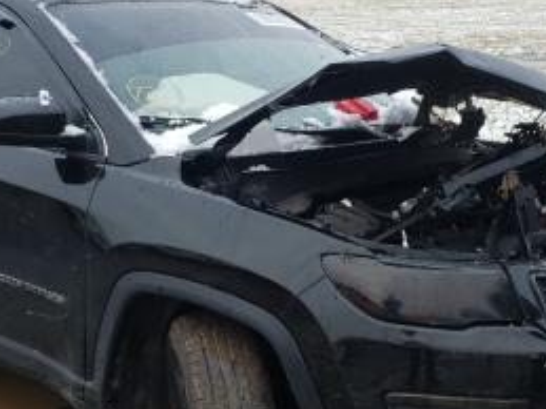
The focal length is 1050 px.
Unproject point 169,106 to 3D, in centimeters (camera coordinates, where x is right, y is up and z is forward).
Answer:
(-36, 34, 369)

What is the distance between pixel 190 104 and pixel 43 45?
1.85 feet

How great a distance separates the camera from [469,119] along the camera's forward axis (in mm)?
3772

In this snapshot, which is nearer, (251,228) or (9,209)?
(251,228)

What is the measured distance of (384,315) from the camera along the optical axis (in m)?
2.78

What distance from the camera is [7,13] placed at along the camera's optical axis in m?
3.97

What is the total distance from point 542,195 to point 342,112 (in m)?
0.82

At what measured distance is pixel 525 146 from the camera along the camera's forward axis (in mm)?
3528

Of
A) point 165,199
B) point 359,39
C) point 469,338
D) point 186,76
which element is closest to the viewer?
point 469,338

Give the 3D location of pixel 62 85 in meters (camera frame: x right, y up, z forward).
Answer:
(-0.72, 0.40, 3.68)

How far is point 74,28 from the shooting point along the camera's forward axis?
3839 millimetres

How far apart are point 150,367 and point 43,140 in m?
0.81

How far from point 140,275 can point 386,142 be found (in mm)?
1028

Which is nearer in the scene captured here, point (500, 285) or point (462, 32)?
point (500, 285)

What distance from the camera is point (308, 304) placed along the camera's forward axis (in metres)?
2.85

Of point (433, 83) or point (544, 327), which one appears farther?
point (433, 83)

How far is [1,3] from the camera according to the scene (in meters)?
4.01

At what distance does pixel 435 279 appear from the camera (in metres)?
2.80

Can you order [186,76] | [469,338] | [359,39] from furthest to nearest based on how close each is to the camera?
[359,39] > [186,76] > [469,338]

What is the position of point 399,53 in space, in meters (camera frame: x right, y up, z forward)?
(0.36, 0.43, 3.04)

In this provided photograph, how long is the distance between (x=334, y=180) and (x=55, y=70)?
3.47 ft

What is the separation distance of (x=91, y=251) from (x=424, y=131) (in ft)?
4.18

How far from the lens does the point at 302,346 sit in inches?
114
